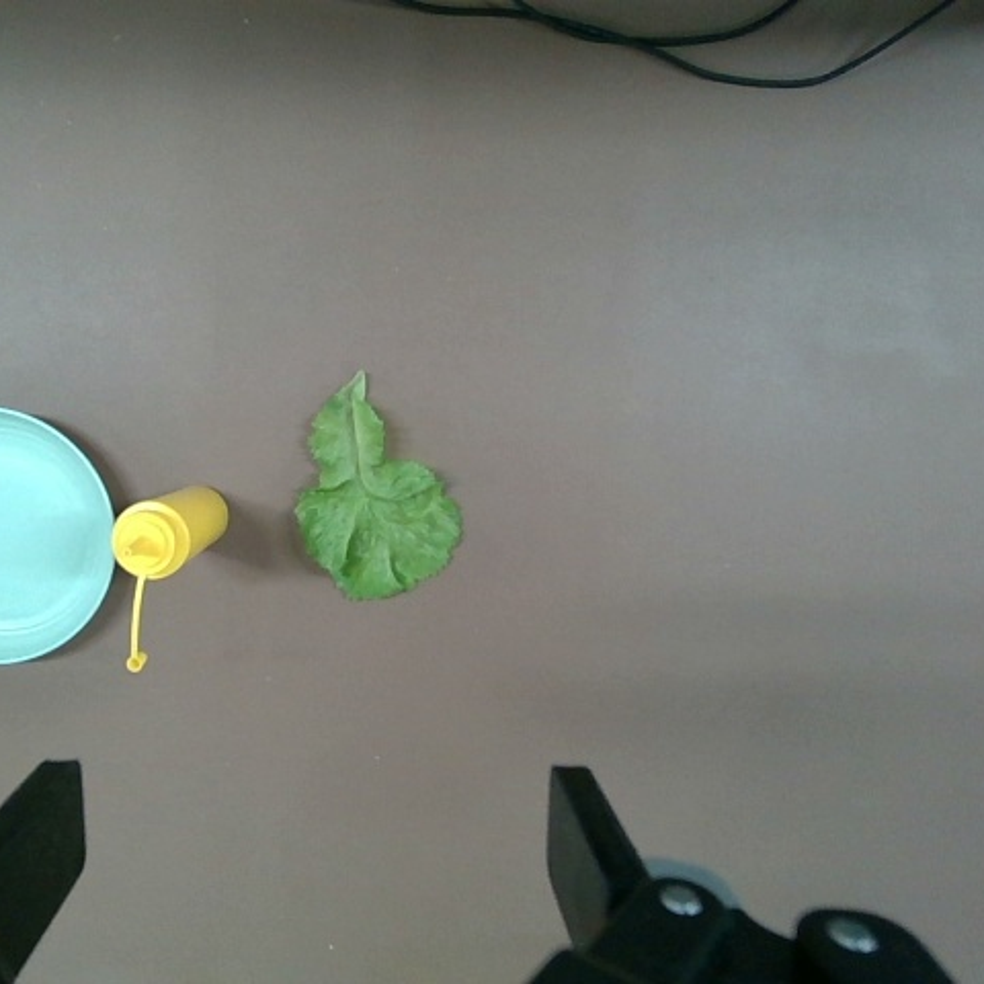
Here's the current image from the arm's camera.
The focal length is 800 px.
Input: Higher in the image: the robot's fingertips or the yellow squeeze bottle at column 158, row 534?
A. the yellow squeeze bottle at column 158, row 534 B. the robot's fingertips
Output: A. the yellow squeeze bottle at column 158, row 534
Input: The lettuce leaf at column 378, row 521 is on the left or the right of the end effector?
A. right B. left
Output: A. right
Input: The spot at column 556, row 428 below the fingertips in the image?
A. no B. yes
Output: A. no
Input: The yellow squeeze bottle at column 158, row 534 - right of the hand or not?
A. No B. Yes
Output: A. No
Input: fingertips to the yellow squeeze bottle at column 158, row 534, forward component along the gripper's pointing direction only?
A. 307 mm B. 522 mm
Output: A. 307 mm
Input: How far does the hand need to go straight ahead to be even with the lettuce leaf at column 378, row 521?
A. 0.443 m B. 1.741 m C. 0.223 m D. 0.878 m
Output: A. 0.443 m
